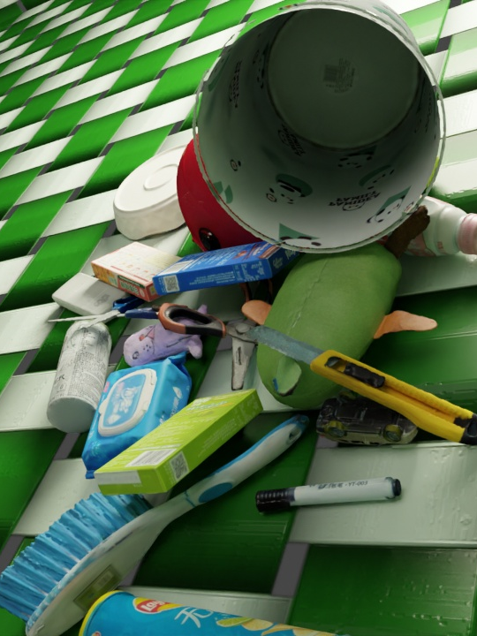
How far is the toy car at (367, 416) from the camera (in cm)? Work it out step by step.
Opposite edges: (318, 414), (418, 431)
Real size across the line of sight ~ 8.8 cm
Size in the image = sqrt((418 - 318)**2 + (431 - 414)**2) = 101 px
Focal length ~ 810 px
Distance from the camera = focal length * real size / size in the image = 810 * 8.8 / 101 = 70.6 cm
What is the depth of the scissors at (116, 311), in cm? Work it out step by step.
Opposite edges: (48, 321), (195, 316)
Real size across the line of sight ~ 18.1 cm
Size in the image = sqrt((195 - 48)**2 + (321 - 316)**2) = 147 px
Distance from the camera = focal length * real size / size in the image = 810 * 18.1 / 147 = 99.7 cm
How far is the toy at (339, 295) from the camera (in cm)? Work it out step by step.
Opposite edges: (256, 323), (424, 208)
Real size across the line of sight ~ 20.1 cm
Size in the image = sqrt((424 - 256)**2 + (323 - 208)**2) = 204 px
Distance from the camera = focal length * real size / size in the image = 810 * 20.1 / 204 = 79.8 cm
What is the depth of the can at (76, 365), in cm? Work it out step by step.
Opposite edges: (98, 315), (67, 433)
Real size across the line of sight ~ 14.4 cm
Size in the image = sqrt((98 - 67)**2 + (433 - 315)**2) = 122 px
Distance from the camera = focal length * real size / size in the image = 810 * 14.4 / 122 = 95.6 cm
